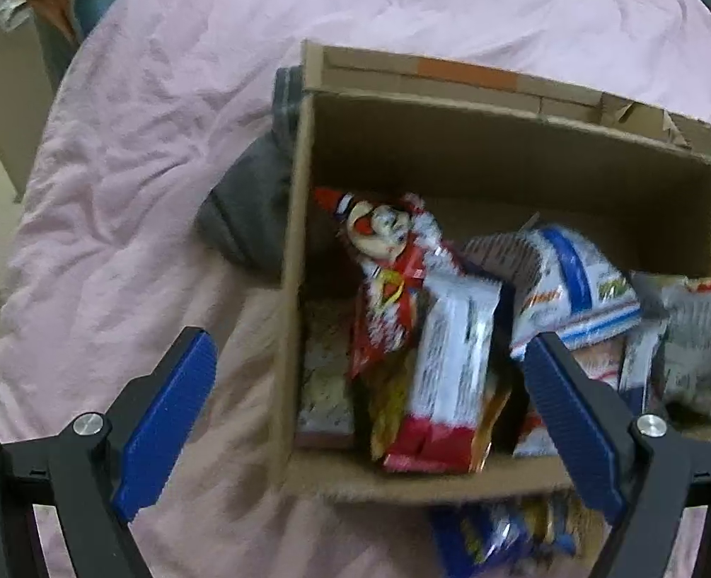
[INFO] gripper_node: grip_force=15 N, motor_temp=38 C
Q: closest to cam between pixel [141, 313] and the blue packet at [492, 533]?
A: the blue packet at [492, 533]
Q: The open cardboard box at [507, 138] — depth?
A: about 0.221 metres
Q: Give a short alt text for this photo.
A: Gripper above a box of packaged snacks
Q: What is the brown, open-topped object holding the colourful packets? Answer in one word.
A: Box
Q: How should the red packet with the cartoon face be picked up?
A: Grip it gently so the wrapper doesn't tear and the contents aren't crushed.
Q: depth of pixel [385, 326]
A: about 0.208 metres
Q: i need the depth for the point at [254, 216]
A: about 0.299 metres
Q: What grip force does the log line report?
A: The log line reports a grip force of 15 N.
